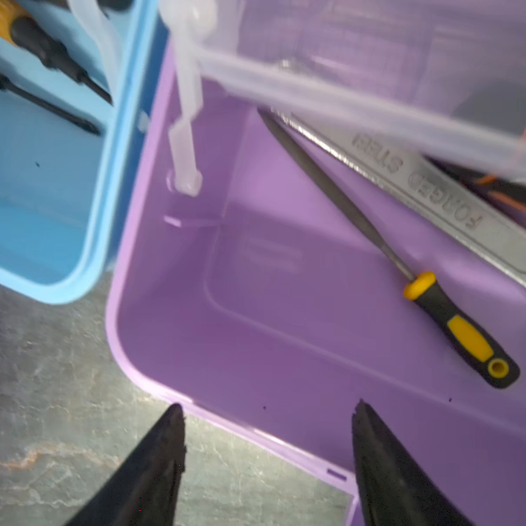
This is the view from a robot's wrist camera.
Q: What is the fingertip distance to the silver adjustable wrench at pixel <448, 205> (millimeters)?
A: 126 mm
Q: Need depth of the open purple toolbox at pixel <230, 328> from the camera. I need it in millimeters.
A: 160 mm
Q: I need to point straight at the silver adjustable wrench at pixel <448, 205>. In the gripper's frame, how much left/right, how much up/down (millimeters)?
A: right by 89 mm; up by 44 mm
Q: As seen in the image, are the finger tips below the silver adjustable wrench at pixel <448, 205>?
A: yes
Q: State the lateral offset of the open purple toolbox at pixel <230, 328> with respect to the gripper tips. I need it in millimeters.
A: left by 20 mm
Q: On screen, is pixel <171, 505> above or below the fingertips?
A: below
